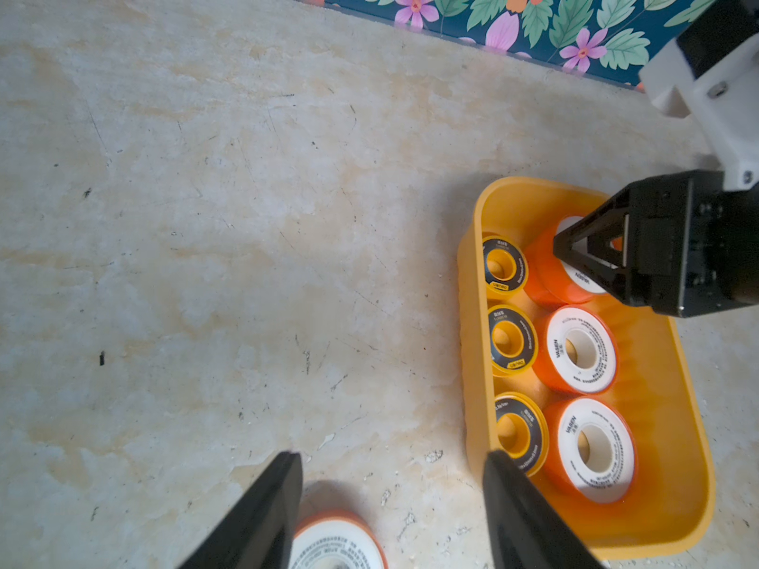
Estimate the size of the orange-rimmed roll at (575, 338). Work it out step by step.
Actual size ~ 6.9 cm
Edge pixels: (574, 392), (577, 306)
Apparent size = sqrt((577 - 574)**2 + (392 - 306)**2) = 86 px
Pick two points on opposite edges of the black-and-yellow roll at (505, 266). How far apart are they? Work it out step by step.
Actual size ~ 5.4 cm
Edge pixels: (503, 237), (508, 297)
Apparent size = sqrt((508 - 503)**2 + (297 - 237)**2) = 60 px
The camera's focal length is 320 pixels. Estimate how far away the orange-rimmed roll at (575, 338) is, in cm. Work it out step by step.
Distance = focal length * actual size / apparent size = 320 * 6.9 / 86 = 25.7 cm
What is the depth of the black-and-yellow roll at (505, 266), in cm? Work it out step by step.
Distance = focal length * actual size / apparent size = 320 * 5.4 / 60 = 28.8 cm
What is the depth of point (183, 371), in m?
0.225
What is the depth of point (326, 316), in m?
0.259
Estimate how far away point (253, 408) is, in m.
0.227
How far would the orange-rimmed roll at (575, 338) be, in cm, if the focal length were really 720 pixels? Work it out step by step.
Distance = focal length * actual size / apparent size = 720 * 6.9 / 86 = 57.8 cm
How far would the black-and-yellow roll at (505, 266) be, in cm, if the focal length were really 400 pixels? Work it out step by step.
Distance = focal length * actual size / apparent size = 400 * 5.4 / 60 = 36.0 cm
